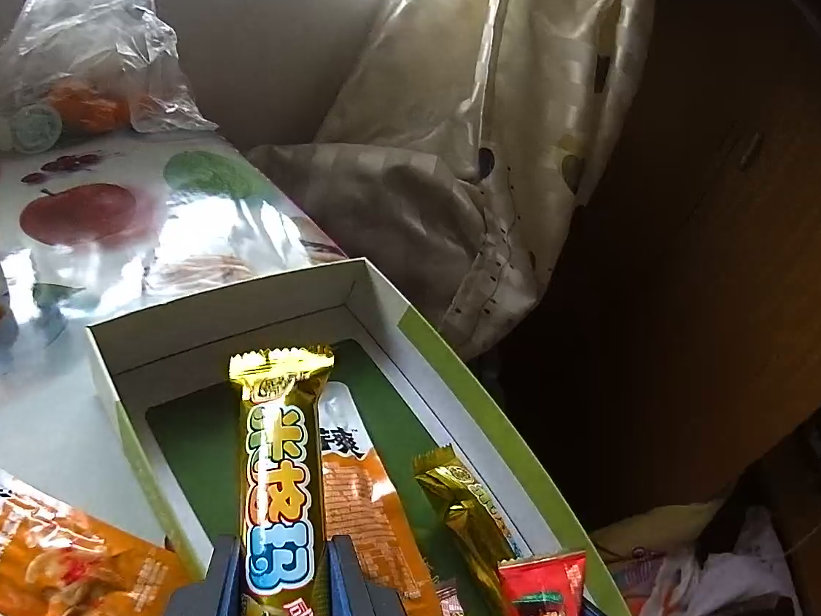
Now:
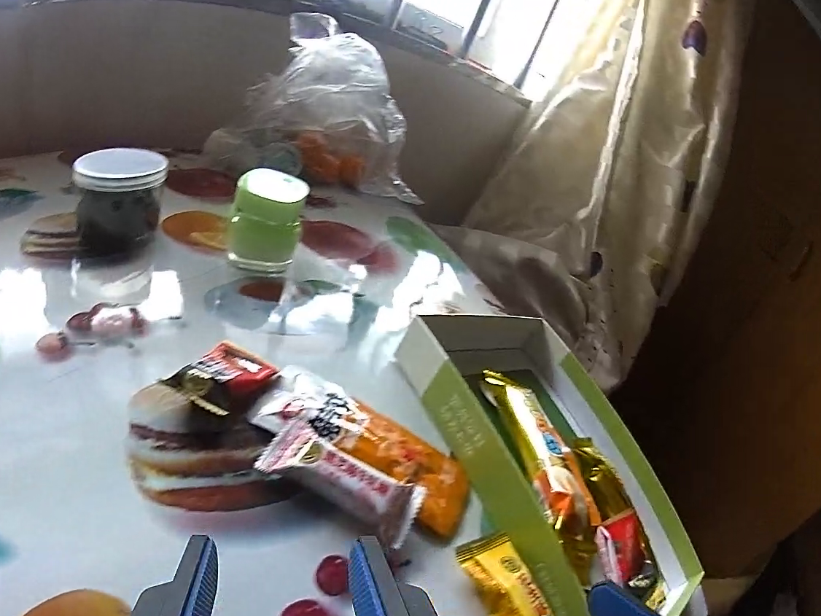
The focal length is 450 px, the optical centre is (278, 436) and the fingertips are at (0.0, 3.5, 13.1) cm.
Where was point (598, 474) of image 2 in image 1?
[462, 515]
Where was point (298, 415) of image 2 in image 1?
out of view
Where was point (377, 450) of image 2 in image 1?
[25, 573]
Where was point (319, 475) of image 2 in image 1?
out of view
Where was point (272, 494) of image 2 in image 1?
out of view
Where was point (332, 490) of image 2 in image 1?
out of view
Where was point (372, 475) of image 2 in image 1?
out of view
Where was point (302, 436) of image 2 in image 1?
out of view
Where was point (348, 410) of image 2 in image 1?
out of view
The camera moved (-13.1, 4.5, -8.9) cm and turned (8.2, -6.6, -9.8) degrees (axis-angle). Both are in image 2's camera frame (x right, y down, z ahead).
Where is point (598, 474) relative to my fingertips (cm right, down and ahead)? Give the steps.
In image 1: (462, 515)
Lens distortion: large, but it mostly cancels out here
Corrected for the turn = (462, 515) rotated by (-8.2, 6.6, 9.8) degrees = (511, 628)
Parallax in y = 628 - 474 = 154 px
Pixels from centre = 628 - 436 = 192 px
Depth = (focal length * move down - pixels from centre * move ahead) / parallax = (450 * 4.5 - 192 * (-8.9)) / 154 = (2025 - (-1708.8)) / 154 = 3733.8 / 154 = 24.2 cm
Right of the camera ~ 21.1 cm
Down from the camera ~ 2.6 cm
Offset = (right, down, depth) - fingertips = (21.1, 2.6, 24.2) - (0.0, 3.5, 13.1) = (21.1, -0.9, 11.1) cm
Between the fingers? no
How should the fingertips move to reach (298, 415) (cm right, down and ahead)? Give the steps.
In image 1: out of view, so can't triangulate
Depth by eye ~ 22.9 cm
Right of the camera = (x - centre x) * depth / focal length = (298 - 278) * 22.9 / 450 = 1.0 cm
Down from the camera = (y - centre y) * depth / focal length = (415 - 436) * 22.9 / 450 = -1.1 cm
Offset = (right, down, depth) - fingertips = (1.0, -1.1, 22.9) - (0.0, 3.5, 13.1) = (1.0, -4.6, 9.8) cm
Between the fingers? no
